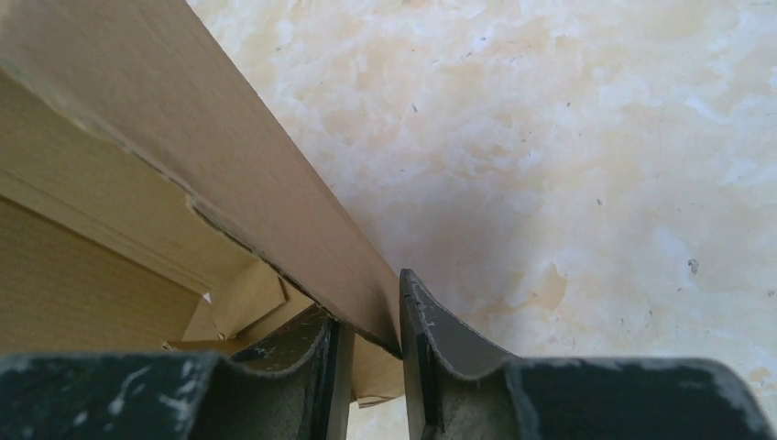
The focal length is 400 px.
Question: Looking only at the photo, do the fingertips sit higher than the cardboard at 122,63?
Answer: No

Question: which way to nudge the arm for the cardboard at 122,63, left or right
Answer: Left

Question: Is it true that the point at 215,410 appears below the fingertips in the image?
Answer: Yes

